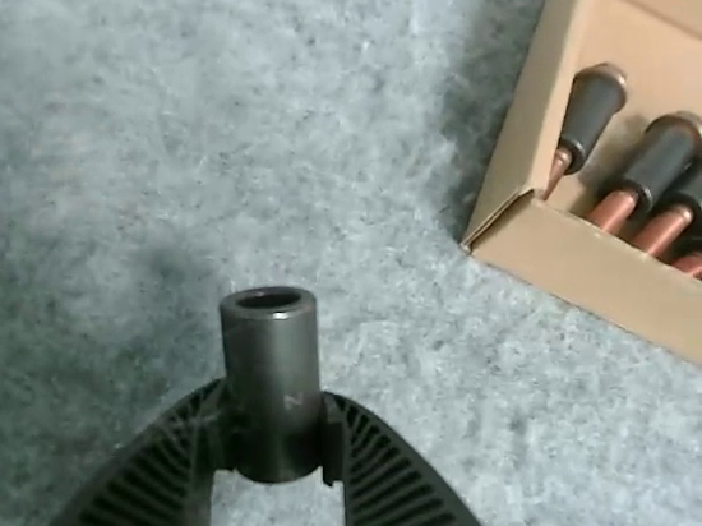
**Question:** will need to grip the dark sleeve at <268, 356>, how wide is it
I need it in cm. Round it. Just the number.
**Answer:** 2

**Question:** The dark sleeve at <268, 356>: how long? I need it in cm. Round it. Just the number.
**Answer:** 4

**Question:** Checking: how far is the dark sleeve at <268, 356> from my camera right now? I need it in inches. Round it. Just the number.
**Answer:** 4

